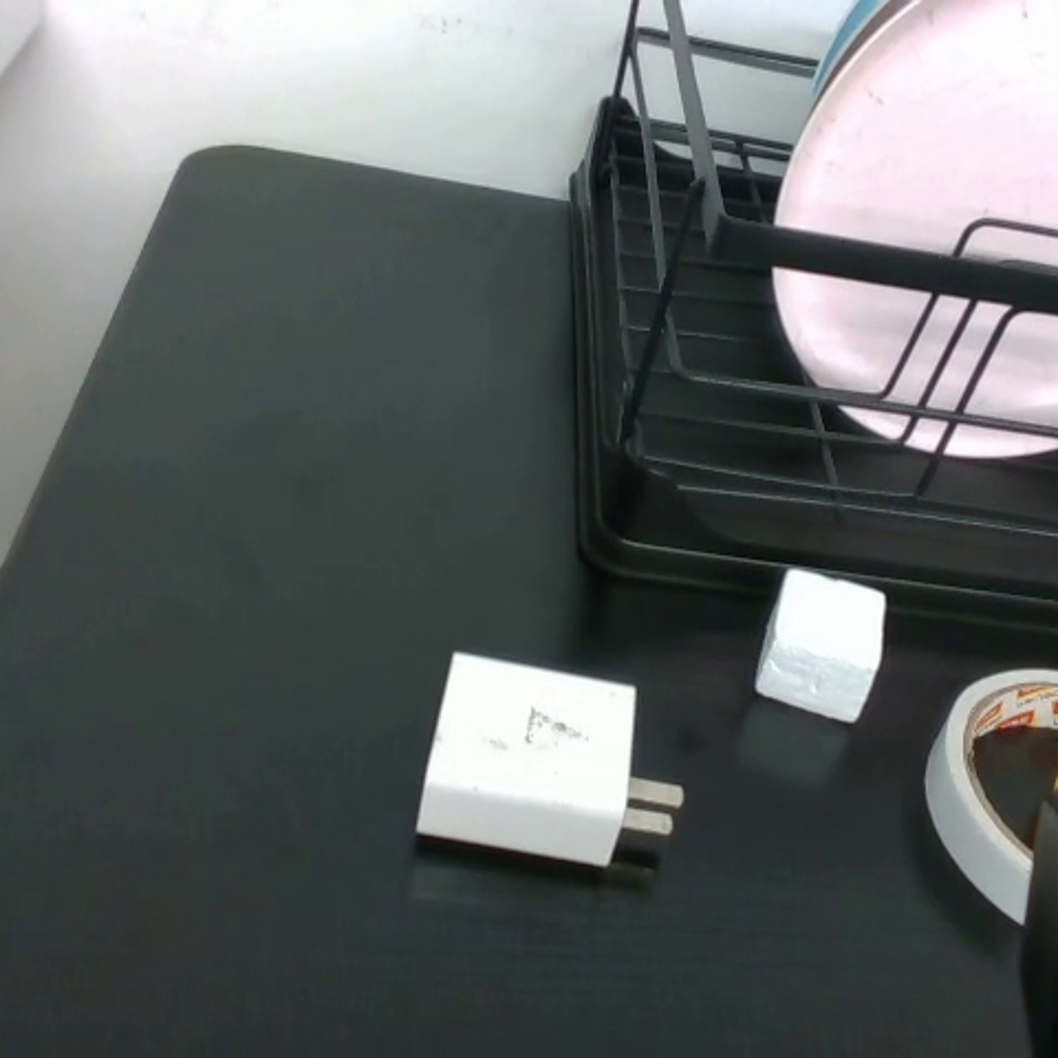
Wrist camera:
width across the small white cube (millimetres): 36
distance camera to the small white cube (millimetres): 414
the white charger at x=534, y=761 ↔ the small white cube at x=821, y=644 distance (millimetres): 106
